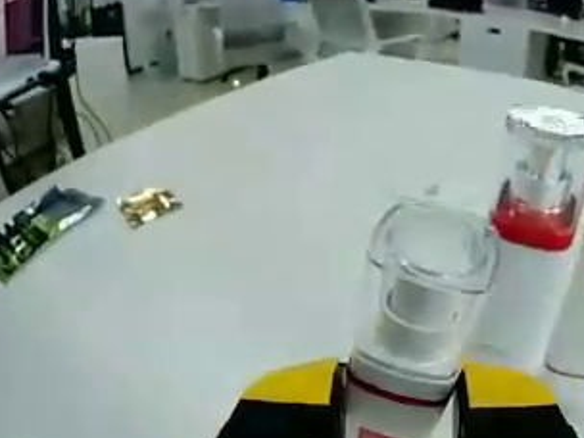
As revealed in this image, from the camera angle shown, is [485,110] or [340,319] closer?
[340,319]

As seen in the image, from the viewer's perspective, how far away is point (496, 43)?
1786mm

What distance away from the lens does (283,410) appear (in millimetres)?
84

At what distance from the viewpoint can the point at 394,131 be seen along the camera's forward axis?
0.545 meters

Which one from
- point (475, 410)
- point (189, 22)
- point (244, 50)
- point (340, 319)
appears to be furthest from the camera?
point (189, 22)

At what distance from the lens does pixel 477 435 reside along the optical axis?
0.226 feet

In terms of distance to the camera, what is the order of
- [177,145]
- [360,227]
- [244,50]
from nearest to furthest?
[360,227] < [177,145] < [244,50]

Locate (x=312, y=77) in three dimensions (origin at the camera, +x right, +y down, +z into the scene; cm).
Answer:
(3.5, -29.1, 81.1)

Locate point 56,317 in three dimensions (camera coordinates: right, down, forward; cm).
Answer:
(-20.4, 8.6, 29.7)

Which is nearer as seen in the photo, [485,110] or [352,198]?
[352,198]

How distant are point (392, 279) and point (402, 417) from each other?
45mm

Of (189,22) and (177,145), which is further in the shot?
(189,22)

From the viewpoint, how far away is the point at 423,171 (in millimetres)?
444

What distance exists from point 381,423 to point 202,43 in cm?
352.2

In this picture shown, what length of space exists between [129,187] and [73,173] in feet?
0.404

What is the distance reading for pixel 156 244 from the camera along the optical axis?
1.224 feet

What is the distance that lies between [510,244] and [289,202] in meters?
0.285

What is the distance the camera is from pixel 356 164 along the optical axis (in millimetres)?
471

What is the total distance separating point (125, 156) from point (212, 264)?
0.294 meters

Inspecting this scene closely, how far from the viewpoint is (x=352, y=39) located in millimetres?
1739

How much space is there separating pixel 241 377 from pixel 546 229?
19.9 centimetres

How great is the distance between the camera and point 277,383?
9.6cm

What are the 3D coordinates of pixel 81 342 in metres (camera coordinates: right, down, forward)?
(-0.168, 0.096, 0.276)
